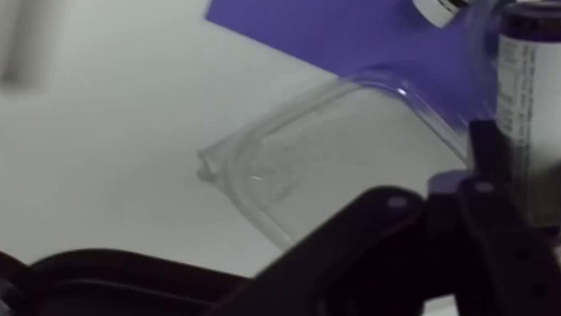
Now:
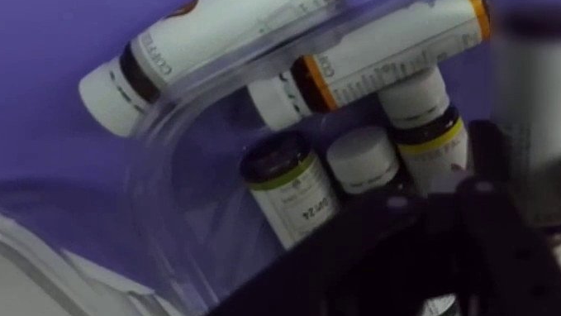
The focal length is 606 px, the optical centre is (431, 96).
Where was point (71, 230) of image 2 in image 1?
[408, 90]
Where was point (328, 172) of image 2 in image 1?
hidden
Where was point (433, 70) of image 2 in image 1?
out of view
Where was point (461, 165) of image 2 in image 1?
out of view
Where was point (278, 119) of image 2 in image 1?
[528, 3]
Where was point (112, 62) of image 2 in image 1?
out of view
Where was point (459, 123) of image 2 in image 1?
out of view
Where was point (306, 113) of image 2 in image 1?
out of view
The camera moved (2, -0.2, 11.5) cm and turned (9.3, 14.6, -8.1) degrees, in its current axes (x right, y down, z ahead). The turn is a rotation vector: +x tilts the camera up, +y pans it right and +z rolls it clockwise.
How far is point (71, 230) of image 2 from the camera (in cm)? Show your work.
In image 1: (408, 90)
Lens distortion: small
Without the rotation = (408, 90) rotated by (-9.3, -14.6, 8.1) degrees = (241, 176)
Disparity in x = 241 - 71 = 170 px
Pixels from centre = 241 - 431 = -190 px
Depth = (focal length * move right - pixels from centre * move ahead) / disparity = (606 * 2 - (-190) * 11.5) / 170 = (1212 - (-2185)) / 170 = 3397 / 170 = 20.0 cm
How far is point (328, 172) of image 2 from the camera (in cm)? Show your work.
In image 1: hidden, so can't triangulate
Depth: about 20.3 cm
